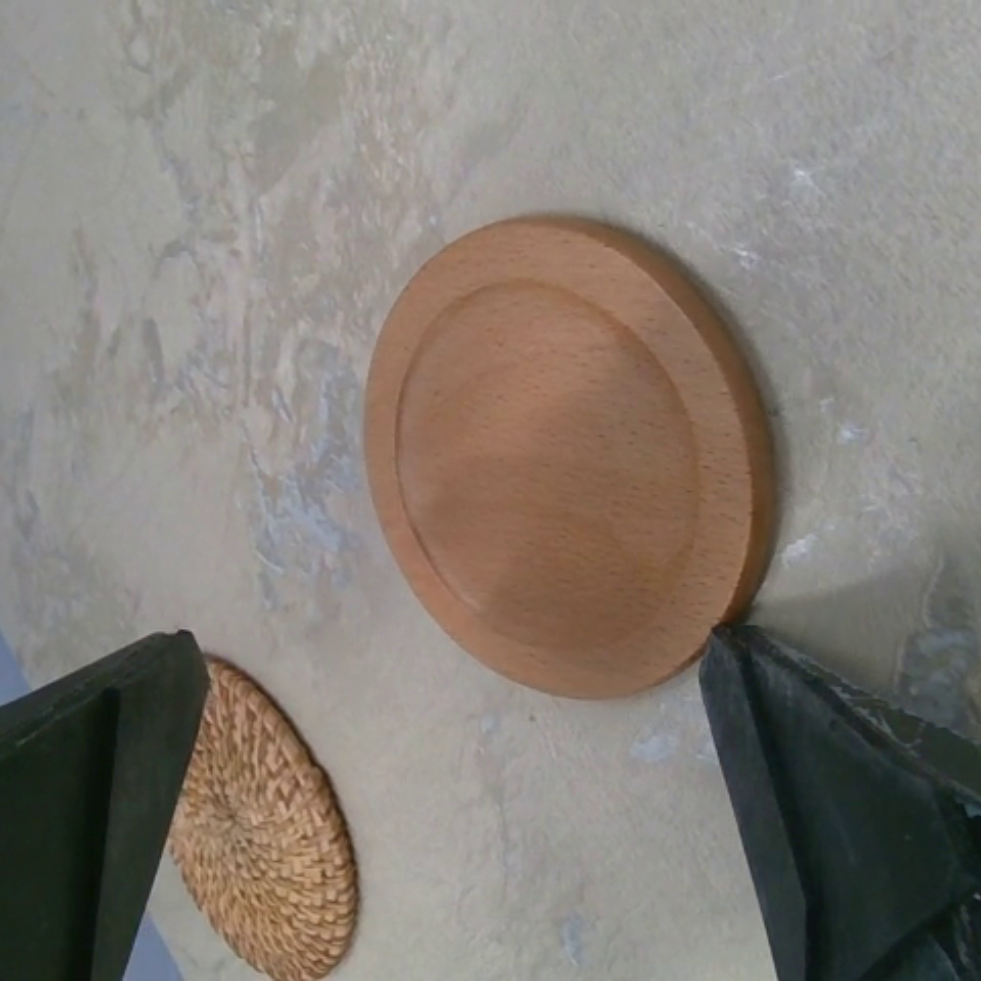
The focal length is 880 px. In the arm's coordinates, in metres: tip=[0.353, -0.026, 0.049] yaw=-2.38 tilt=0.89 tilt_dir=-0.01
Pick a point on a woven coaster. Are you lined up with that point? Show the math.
Woven coaster: at (258, 826)
Spot straight below the gripper: (556, 604)
Offset right in the image: about -0.109 m
Offset up in the image: about -0.100 m
Image right, in the arm's axes = (cos(yaw), sin(yaw)) = (cos(-2.38), sin(-2.38)) = (-0.724, -0.690)
Image up, in the arm's axes = (-sin(yaw), cos(yaw)) = (0.690, -0.724)
Move = offset right * image right + offset up * image up = -0.109 * (-0.724, -0.690) + (-0.100) * (0.690, -0.724) = (0.010, 0.148) m
Goal = tip + move = (0.353, -0.026) + (0.010, 0.148) = (0.363, 0.122) m
Distance to move = sqrt(0.010^2 + 0.148^2) = 0.148 m
Lined up (within 0.02 m)? 0.148 >= 0.02, so no
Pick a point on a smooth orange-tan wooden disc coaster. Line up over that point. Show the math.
Smooth orange-tan wooden disc coaster: at (565, 419)
Spot straight below the gripper: (556, 604)
Offset right in the image: about 0.002 m
Offset up in the image: about 0.035 m
Image right, in the arm's axes = (cos(yaw), sin(yaw)) = (cos(-2.38), sin(-2.38)) = (-0.724, -0.690)
Image up, in the arm's axes = (-sin(yaw), cos(yaw)) = (0.690, -0.724)
Move = offset right * image right + offset up * image up = 0.002 * (-0.724, -0.690) + 0.035 * (0.690, -0.724) = (0.023, -0.027) m
Goal = tip + move = (0.353, -0.026) + (0.023, -0.027) = (0.376, -0.053) m
Distance to move = sqrt(0.023^2 + (-0.027)^2) = 0.035 m
Lined up before the move (within 0.02 m)? 0.035 >= 0.02, so no
